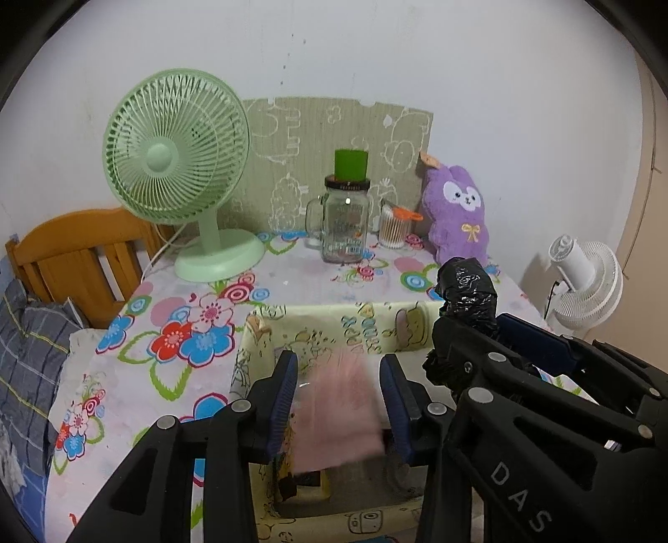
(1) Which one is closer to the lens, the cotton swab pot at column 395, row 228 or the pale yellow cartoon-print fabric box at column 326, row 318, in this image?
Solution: the pale yellow cartoon-print fabric box
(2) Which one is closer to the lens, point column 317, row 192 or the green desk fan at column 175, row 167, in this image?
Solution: the green desk fan at column 175, row 167
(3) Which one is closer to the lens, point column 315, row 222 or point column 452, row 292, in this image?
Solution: point column 452, row 292
